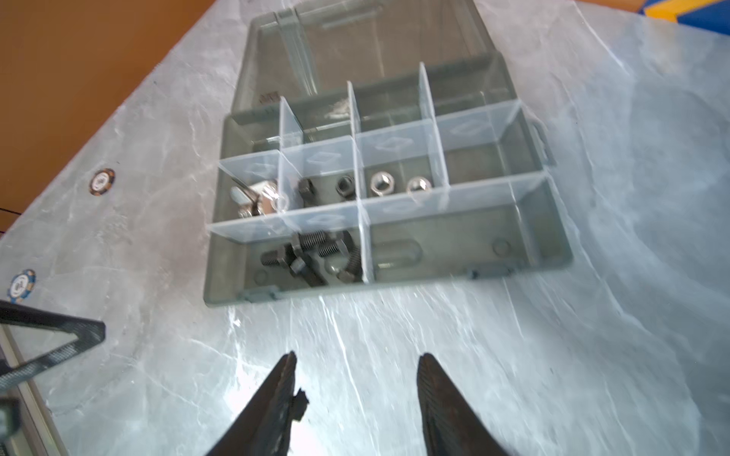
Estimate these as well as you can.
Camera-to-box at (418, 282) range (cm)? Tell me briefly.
22.5 centimeters from the camera.
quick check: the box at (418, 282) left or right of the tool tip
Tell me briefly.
Going by the photo, right.
